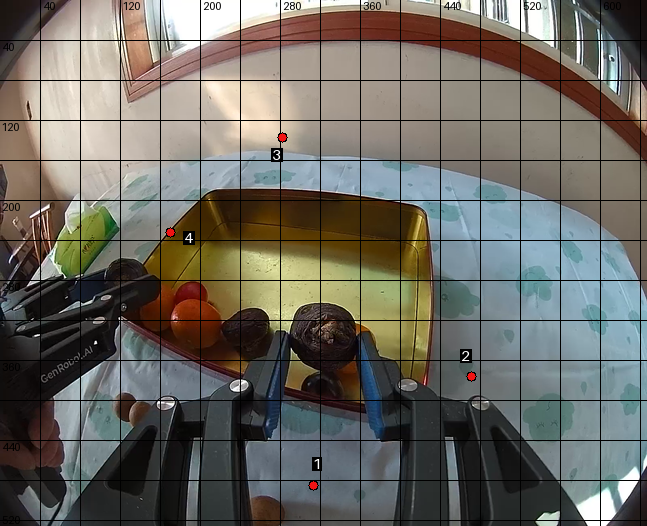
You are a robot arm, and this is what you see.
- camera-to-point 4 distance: 0.210 m
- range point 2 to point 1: 0.135 m
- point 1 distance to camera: 0.116 m
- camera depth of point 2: 0.151 m
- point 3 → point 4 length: 0.415 m
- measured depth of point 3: 0.513 m
